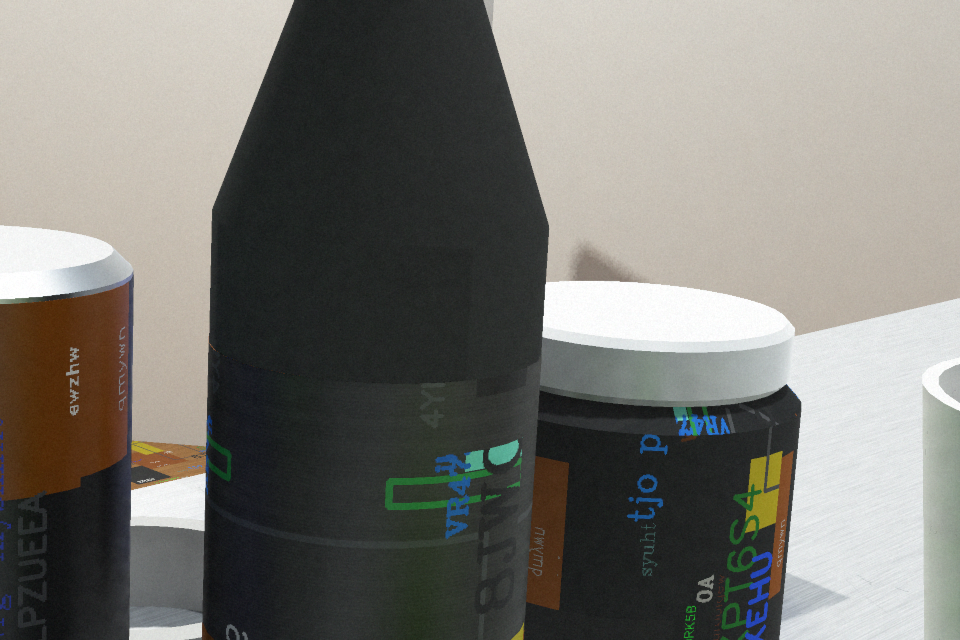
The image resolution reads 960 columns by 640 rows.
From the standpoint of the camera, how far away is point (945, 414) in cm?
30.0

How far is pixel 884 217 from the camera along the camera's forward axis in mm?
3211

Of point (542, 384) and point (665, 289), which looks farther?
point (665, 289)

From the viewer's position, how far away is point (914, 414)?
74.6cm

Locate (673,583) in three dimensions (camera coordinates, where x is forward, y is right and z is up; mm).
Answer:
(378, 43, -59)

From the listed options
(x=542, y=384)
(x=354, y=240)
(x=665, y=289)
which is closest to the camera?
(x=354, y=240)

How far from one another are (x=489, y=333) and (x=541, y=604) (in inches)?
4.72

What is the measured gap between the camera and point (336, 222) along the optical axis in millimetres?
272

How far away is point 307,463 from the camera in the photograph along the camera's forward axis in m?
0.280

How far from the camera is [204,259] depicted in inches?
131.78

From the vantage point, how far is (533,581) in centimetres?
38.4

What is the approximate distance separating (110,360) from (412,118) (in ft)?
0.307

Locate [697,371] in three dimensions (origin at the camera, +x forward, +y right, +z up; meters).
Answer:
(0.372, 0.048, -0.011)

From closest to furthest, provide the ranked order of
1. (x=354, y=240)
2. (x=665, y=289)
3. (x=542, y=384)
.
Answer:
(x=354, y=240) → (x=542, y=384) → (x=665, y=289)

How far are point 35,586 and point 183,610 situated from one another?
15.5 centimetres

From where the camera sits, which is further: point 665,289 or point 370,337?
point 665,289

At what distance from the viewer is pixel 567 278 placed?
10.791 feet

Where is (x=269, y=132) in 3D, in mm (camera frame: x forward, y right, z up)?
(282, -35, 31)

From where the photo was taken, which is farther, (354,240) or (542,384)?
(542,384)

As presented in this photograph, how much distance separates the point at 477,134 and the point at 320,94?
0.088ft

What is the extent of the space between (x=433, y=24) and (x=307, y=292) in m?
0.049

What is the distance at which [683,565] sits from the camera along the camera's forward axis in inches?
14.85

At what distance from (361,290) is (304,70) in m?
0.038
